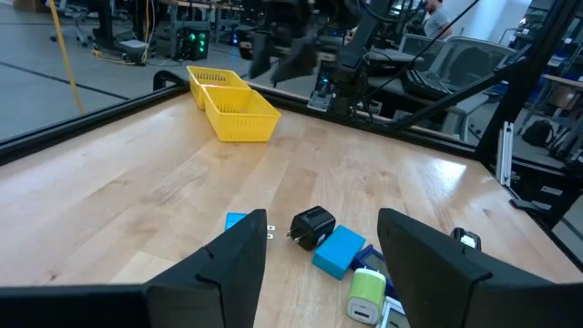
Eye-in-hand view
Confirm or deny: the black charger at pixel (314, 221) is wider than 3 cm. Yes
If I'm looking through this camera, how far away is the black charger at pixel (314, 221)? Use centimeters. 31.5
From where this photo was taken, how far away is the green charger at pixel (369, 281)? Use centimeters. 25.8
